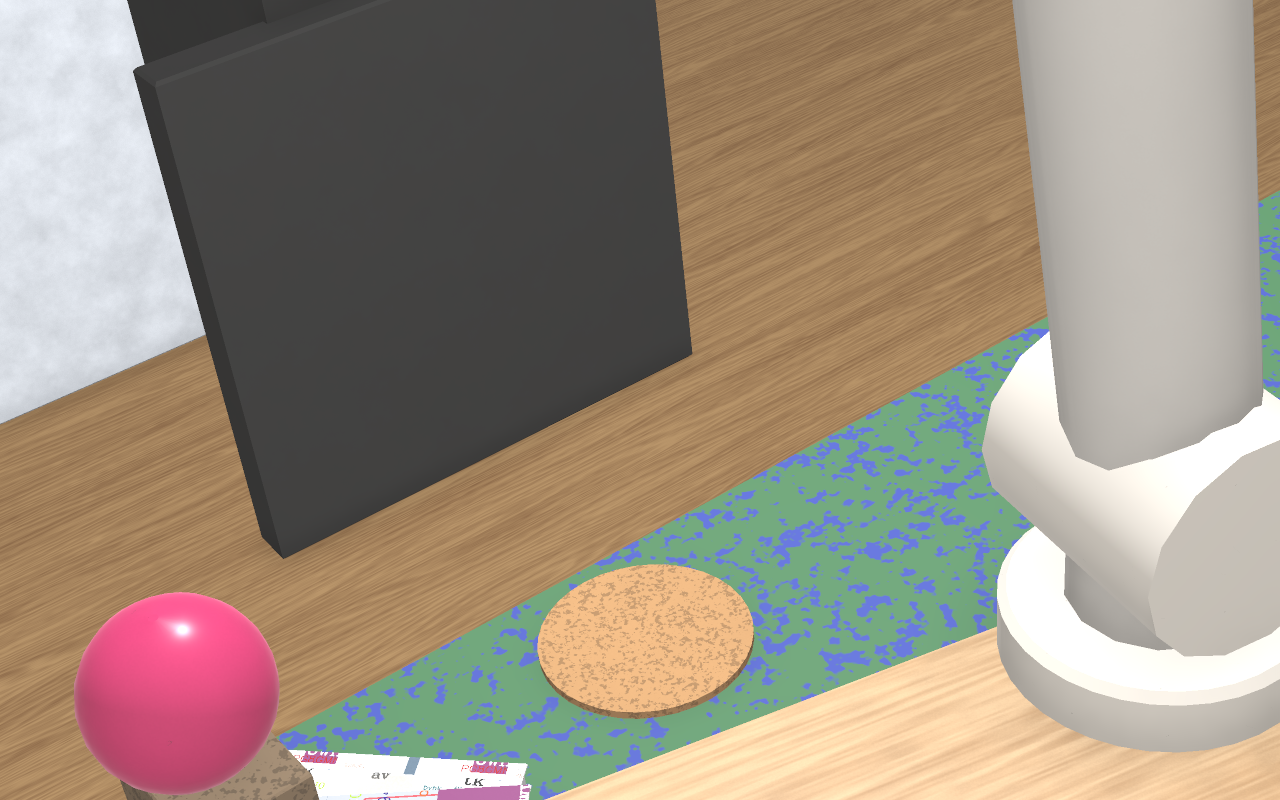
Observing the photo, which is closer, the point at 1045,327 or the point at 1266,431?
the point at 1266,431

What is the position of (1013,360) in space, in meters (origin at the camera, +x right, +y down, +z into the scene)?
(0.204, -0.022, 1.058)

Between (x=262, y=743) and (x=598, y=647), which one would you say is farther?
(x=598, y=647)

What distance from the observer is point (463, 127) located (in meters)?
2.25

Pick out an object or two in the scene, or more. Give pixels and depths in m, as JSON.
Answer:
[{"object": "ball", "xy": [176, 693], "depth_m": 0.614}]

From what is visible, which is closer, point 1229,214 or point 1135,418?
point 1229,214

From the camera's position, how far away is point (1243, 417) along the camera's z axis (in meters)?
0.75

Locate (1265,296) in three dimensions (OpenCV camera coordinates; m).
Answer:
(0.349, -0.058, 1.083)

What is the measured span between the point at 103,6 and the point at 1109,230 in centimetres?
205.4

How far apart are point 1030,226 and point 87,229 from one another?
1.33 meters

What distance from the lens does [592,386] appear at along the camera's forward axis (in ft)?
8.37

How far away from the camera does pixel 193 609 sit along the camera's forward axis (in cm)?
63.3

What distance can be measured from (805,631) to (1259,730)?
205 mm

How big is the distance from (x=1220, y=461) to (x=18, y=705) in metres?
1.76

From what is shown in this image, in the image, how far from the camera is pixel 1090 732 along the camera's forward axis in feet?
2.68

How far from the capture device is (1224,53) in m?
0.65

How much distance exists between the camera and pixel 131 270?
2690 mm

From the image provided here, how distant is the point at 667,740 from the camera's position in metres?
0.85
